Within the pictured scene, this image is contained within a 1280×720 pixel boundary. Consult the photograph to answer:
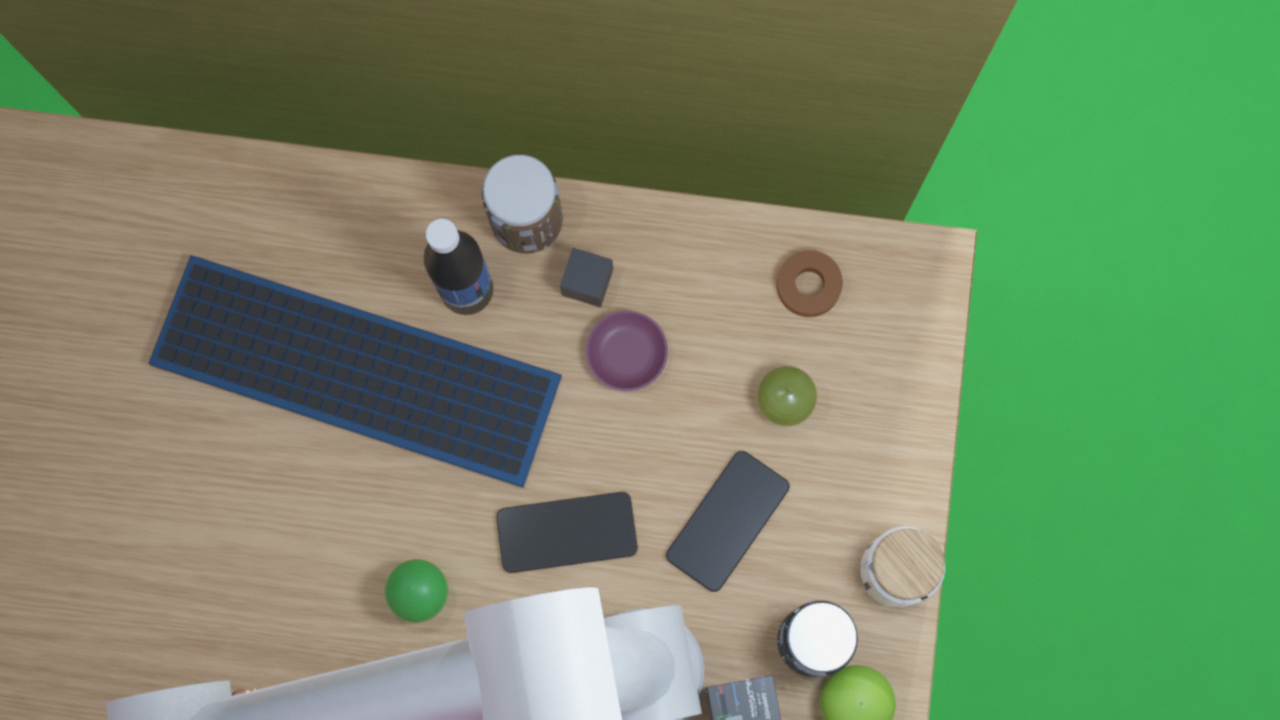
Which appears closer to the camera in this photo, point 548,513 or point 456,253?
point 456,253

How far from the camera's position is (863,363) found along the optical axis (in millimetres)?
1908

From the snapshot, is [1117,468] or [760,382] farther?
[1117,468]

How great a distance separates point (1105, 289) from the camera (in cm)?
289.4

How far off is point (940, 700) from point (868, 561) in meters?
1.066

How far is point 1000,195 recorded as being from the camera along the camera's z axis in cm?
292.7

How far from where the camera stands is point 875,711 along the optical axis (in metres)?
1.768

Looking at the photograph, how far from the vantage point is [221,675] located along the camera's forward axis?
1849mm

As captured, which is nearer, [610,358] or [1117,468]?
[610,358]

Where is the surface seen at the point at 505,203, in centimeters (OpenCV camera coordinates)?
(-14.1, -16.4, 182.1)

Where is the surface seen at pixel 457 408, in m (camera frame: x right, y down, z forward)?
(-0.198, 0.053, 1.885)

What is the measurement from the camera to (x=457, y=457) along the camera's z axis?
187.8 centimetres

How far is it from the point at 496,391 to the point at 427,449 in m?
0.097

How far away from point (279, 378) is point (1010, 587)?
1.386 meters

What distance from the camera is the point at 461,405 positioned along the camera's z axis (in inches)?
74.24

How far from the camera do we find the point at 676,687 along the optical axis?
1663mm

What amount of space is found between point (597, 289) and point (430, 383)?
209 mm
